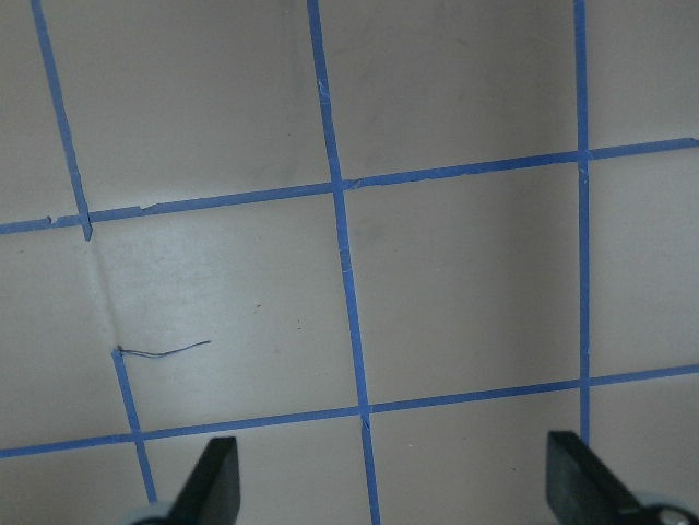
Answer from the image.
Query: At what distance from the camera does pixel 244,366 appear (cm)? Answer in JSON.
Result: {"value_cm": 53.2}
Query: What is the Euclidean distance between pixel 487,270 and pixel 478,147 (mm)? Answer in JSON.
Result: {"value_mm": 123}
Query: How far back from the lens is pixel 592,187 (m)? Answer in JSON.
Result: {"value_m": 0.496}
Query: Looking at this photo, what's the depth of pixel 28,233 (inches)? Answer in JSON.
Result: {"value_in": 19.4}
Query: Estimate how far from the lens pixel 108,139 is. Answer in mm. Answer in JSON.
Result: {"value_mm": 475}
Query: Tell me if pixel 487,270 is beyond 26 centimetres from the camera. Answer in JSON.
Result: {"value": true}
